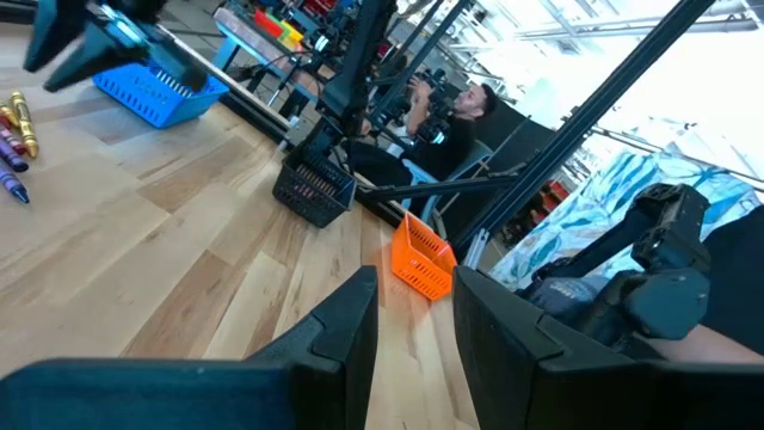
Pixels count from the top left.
**Question:** My fingers vs the red crayon at (19, 149): how far apart, left to right (mm)?
**Answer:** 300 to the left

**Question:** The yellow crayon at (19, 96) on the left side of the tool?
**Answer:** Yes

**Question:** Robot, how far forward along the approach axis is the red crayon at (19, 149) from your fingertips (mm)? Leave out the unit.
**Answer:** 206

**Question:** In the gripper's frame of reference, is the red crayon at (19, 149) up or down from the jaws' axis, and how much (mm)?
**Answer:** 3 up

**Question:** Is the purple crayon at (22, 197) at a distance of less than 690 mm from the tips of the gripper fingers?
**Answer:** Yes

